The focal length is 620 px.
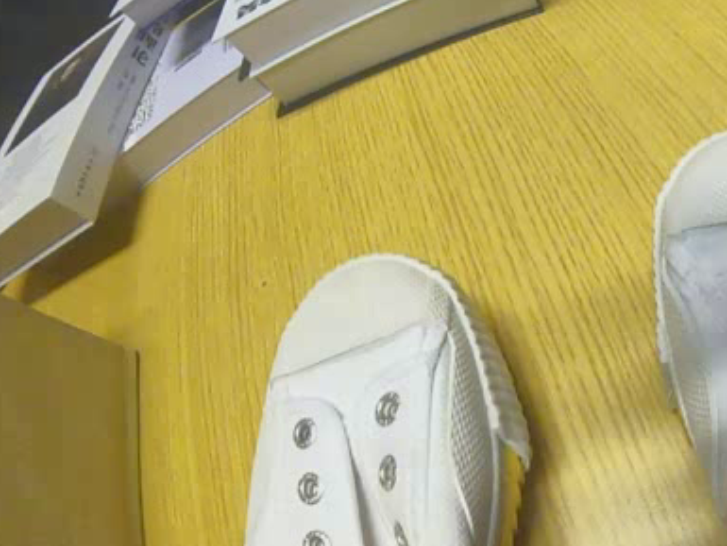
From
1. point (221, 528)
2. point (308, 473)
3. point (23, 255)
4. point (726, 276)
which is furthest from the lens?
point (23, 255)

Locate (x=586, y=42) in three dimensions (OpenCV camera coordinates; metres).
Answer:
(0.101, -0.131, 0.267)

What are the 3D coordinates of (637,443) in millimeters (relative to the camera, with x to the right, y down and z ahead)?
(83, 58, 169)

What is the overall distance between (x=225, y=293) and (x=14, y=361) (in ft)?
0.374

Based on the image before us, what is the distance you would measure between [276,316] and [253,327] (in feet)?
0.048

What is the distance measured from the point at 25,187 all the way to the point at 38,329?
16.4cm

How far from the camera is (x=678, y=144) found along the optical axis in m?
0.214

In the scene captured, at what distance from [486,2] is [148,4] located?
24.1cm

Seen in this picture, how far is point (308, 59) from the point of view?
32.9 cm

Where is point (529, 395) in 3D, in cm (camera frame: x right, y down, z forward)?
(5.5, 4.6, 19.7)

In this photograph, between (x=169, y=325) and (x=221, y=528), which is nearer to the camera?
(x=221, y=528)

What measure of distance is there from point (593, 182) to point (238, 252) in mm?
183

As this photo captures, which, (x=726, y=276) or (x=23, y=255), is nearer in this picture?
(x=726, y=276)

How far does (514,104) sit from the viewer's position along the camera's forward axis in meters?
0.267

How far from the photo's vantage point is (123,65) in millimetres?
433

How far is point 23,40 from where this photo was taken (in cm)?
64.9

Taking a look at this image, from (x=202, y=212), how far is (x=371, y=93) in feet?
0.409

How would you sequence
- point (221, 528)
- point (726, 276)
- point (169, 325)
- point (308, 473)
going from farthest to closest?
point (169, 325) > point (221, 528) > point (308, 473) > point (726, 276)

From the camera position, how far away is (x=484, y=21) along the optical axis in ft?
1.001

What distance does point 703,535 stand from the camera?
142 mm

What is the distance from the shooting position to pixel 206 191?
1.212 feet

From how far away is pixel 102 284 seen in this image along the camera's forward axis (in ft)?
1.282
